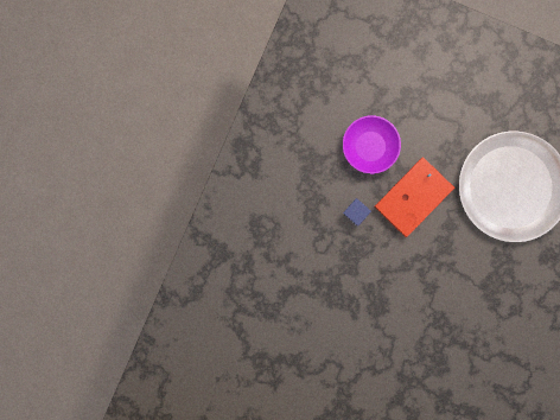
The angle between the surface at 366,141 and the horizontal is 0°.
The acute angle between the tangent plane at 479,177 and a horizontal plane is 0°.
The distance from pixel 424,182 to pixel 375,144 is 0.127 m.
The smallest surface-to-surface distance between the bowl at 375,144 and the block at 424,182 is 0.034 m.
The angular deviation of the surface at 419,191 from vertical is 90°.
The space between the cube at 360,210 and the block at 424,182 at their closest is 0.013 m.
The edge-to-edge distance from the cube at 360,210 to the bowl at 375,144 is 0.054 m.
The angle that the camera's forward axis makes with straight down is 5°.
